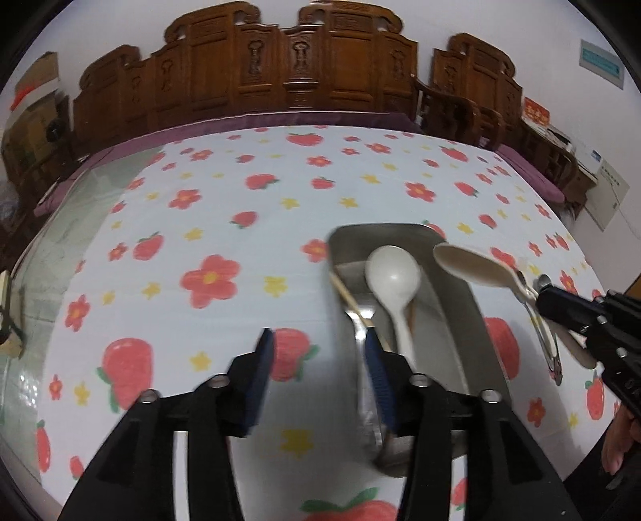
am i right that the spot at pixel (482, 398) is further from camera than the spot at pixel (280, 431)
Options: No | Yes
No
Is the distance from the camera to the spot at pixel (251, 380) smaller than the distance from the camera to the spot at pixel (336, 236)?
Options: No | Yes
Yes
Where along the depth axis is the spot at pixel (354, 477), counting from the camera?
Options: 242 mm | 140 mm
140 mm
